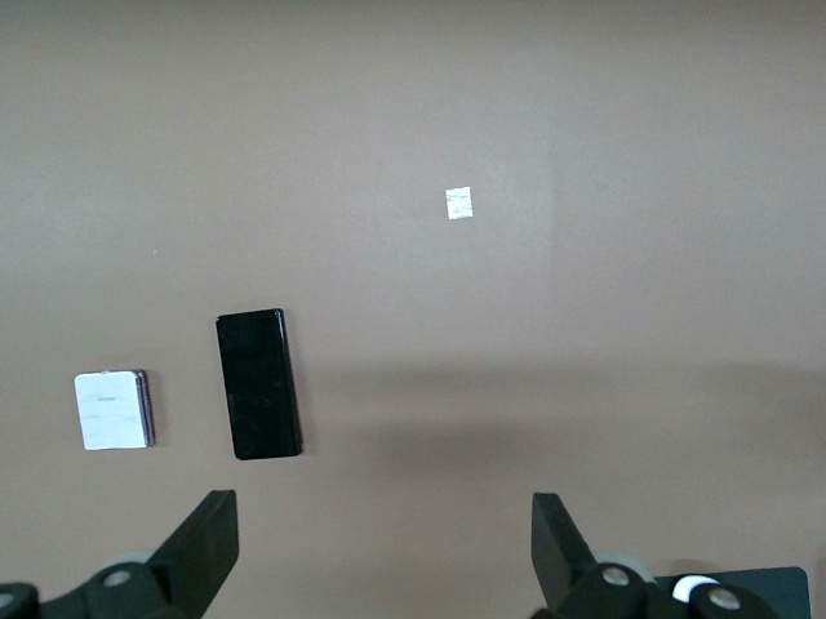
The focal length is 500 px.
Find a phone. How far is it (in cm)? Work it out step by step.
Pixel: (260, 386)
Edges: (249, 312), (269, 457)
Span in pixels = √((269 - 249)² + (457 - 312)²) = 146 px
Real span ≈ 15.6 cm
Depth = focal length × real span / span in pixels = 500 × 15.6 / 146 = 53.4 cm
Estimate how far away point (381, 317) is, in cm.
51.8
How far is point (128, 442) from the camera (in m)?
0.541
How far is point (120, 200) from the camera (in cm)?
53.2
